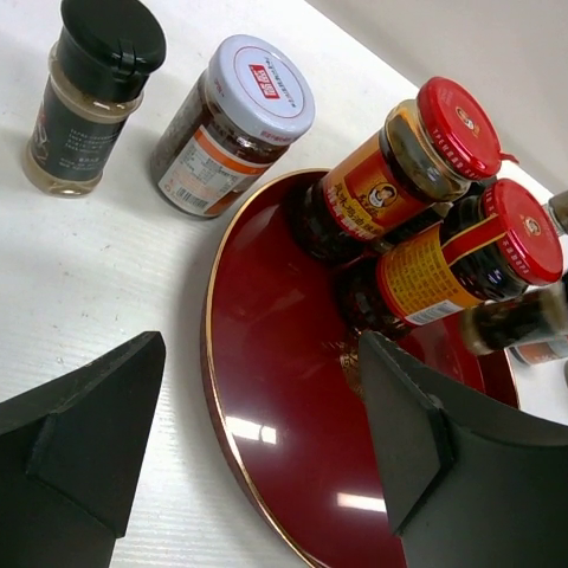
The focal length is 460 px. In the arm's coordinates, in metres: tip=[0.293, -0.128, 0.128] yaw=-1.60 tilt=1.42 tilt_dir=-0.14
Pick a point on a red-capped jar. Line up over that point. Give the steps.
Red-capped jar: at (437, 144)
Spot straight below the gripper: (131, 413)
Gap right in the picture: about 0.095 m
Gap up in the picture: about 0.128 m
Picture right, in the arm's axes = (cos(yaw), sin(yaw)) = (cos(-1.60), sin(-1.60)) = (-0.029, -1.000)
Picture up, in the arm's axes = (-sin(yaw), cos(yaw)) = (1.000, -0.029)
Move = gap right * picture right + gap up * picture up = 0.095 * (-0.029, -1.000) + 0.128 * (1.000, -0.029) = (0.125, -0.099) m
Goal = tip + move = (0.293, -0.128) + (0.125, -0.099) = (0.418, -0.227) m
Distance to move = sqrt(0.125^2 + (-0.099)^2) = 0.159 m
Already lined up (within 0.02 m)? 0.159 >= 0.02, so no
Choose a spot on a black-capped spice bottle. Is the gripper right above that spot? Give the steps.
Black-capped spice bottle: at (110, 46)
Spot straight below the gripper: (131, 413)
Gap right in the picture: about -0.065 m
Gap up in the picture: about 0.107 m
Picture right, in the arm's axes = (cos(yaw), sin(yaw)) = (cos(-1.60), sin(-1.60)) = (-0.029, -1.000)
Picture up, in the arm's axes = (-sin(yaw), cos(yaw)) = (1.000, -0.029)
Move = gap right * picture right + gap up * picture up = -0.065 * (-0.029, -1.000) + 0.107 * (1.000, -0.029) = (0.109, 0.062) m
Goal = tip + move = (0.293, -0.128) + (0.109, 0.062) = (0.402, -0.066) m
Distance to move = sqrt(0.109^2 + 0.062^2) = 0.125 m
Lined up (within 0.02 m)? 0.125 >= 0.02, so no
